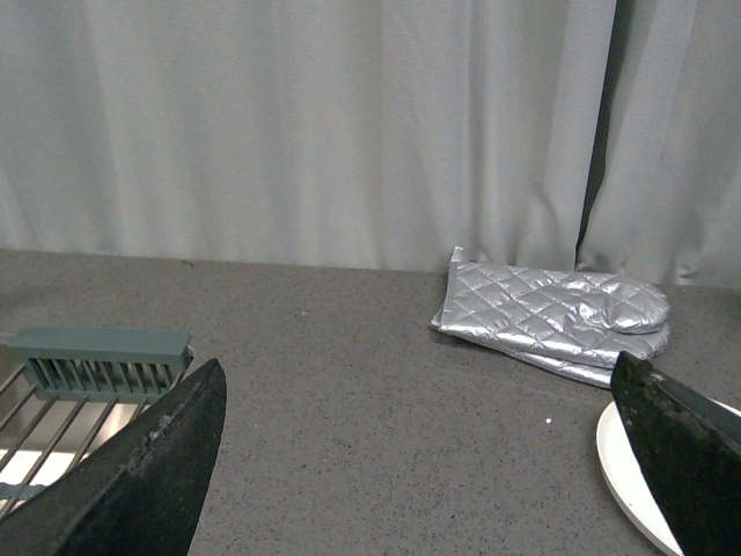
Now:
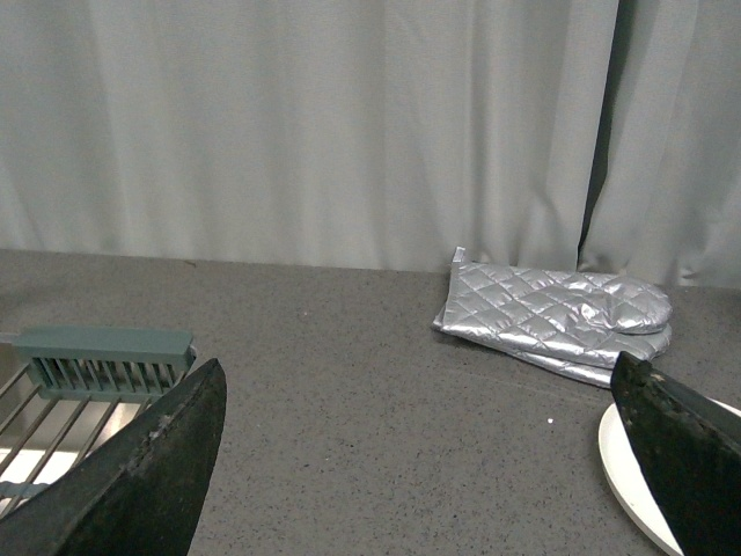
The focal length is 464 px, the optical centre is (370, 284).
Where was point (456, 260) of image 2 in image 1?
[454, 259]
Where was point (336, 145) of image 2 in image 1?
[333, 144]
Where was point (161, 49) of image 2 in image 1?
[157, 48]
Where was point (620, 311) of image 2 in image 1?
[617, 310]
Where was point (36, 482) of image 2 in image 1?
[32, 483]
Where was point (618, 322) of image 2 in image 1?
[616, 322]
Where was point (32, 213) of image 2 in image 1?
[29, 213]
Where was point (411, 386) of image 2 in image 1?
[409, 386]
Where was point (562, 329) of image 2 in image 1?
[560, 329]
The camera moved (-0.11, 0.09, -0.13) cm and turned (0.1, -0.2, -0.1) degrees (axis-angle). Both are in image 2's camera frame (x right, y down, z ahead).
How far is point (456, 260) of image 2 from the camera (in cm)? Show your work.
Match in image 1: (454, 259)
Lens distortion: small
Corrected for the turn = (454, 259) rotated by (-0.1, 0.2, 0.1) degrees = (456, 260)
Disparity in x = 456 − 456 = 0 px, too small to triangulate
Depth by eye ≈ 61.7 cm
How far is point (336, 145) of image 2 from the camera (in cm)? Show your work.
Match in image 1: (333, 144)
Lens distortion: small
Corrected for the turn = (333, 144) rotated by (-0.1, 0.2, 0.1) degrees = (335, 145)
Disparity in x = 335 − 336 = -1 px, too small to triangulate
Depth by eye ≈ 57.3 cm
